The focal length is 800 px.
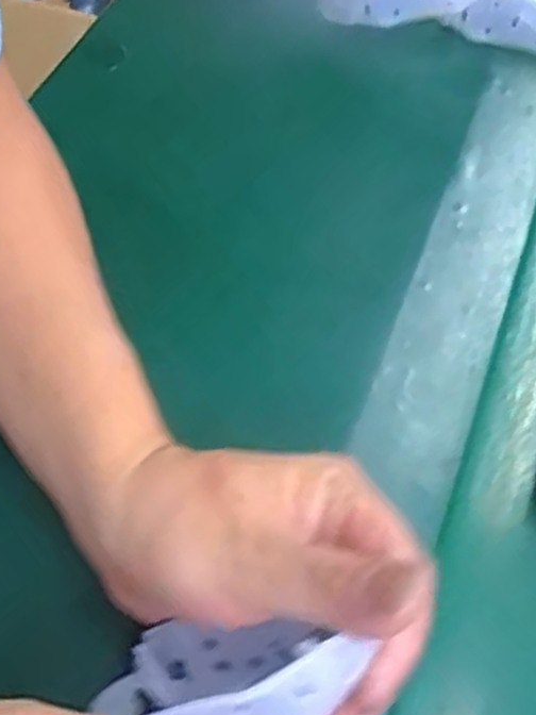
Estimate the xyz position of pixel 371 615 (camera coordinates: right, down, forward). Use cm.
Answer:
(2.7, 6.9, 22.3)

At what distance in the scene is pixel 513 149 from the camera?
0.485 metres

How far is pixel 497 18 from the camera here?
512mm

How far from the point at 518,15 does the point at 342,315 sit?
23.9 cm

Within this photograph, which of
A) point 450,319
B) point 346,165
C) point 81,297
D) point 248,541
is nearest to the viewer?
point 248,541

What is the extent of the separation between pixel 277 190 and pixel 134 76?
12.1cm

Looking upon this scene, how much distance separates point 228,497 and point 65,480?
2.90 inches

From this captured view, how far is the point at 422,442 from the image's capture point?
1.272 ft

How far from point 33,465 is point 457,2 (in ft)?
1.301

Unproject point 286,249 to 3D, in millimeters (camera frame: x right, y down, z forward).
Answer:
(10, -60, 443)

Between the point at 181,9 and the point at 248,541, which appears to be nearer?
the point at 248,541

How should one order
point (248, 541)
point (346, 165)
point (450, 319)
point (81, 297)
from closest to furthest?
point (248, 541)
point (81, 297)
point (450, 319)
point (346, 165)

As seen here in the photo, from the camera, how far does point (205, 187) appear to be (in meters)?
0.457

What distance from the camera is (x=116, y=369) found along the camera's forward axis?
1.057 feet

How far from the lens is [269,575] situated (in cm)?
24.5

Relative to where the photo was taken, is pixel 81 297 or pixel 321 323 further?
pixel 321 323

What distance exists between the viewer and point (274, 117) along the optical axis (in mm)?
494

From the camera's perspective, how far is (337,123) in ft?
1.614

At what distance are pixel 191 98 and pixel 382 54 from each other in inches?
5.15

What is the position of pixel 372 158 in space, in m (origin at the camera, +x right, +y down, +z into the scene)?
(0.062, -0.119, 0.477)

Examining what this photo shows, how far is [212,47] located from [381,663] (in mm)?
400

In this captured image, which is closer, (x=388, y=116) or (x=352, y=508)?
(x=352, y=508)

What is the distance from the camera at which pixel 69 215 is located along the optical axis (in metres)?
0.366
